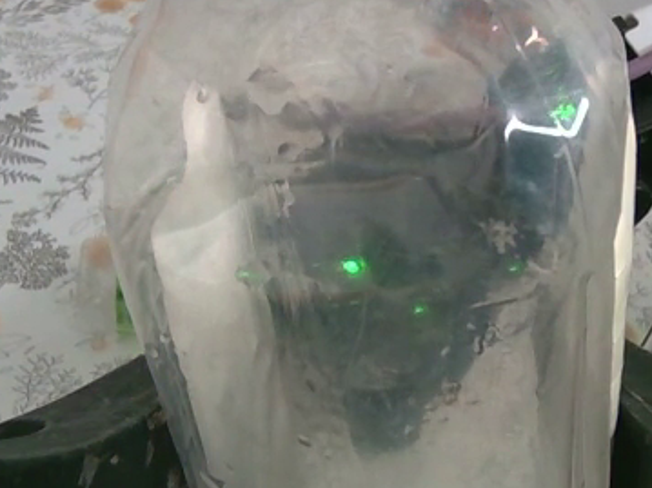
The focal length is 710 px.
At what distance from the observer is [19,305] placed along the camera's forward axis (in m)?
0.52

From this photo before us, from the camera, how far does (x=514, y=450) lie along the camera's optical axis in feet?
0.24

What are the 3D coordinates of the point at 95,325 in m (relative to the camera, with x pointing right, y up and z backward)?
(-0.161, -0.057, -0.523)

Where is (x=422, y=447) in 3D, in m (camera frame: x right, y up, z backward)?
(0.010, -0.021, -0.073)

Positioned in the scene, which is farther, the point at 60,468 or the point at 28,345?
the point at 28,345

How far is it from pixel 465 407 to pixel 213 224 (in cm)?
3.1

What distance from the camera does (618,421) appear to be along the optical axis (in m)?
0.08

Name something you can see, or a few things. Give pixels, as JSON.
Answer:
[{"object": "slim clear bottle", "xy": [371, 316]}]

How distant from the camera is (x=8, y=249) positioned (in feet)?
1.80

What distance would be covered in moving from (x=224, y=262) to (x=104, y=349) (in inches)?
18.55

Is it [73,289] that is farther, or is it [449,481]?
[73,289]

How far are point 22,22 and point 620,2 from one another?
2.082 feet

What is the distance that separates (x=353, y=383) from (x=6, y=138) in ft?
2.02

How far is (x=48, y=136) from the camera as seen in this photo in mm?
625

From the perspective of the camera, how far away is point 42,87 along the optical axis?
0.66 meters

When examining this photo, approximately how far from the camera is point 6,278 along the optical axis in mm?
534

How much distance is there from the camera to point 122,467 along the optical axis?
7.5 cm
